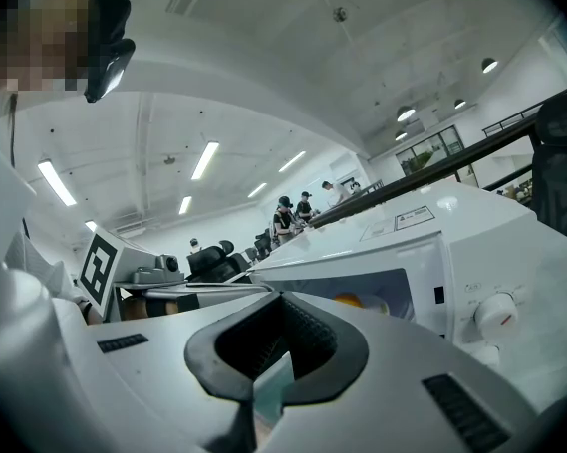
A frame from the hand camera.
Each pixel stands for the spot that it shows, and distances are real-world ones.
direct distance the spot at (321, 338)–the spot at (380, 257): 11 centimeters.
the spot at (246, 145) depth estimate: 359 centimeters.
the spot at (380, 257) depth estimate: 14 centimeters.
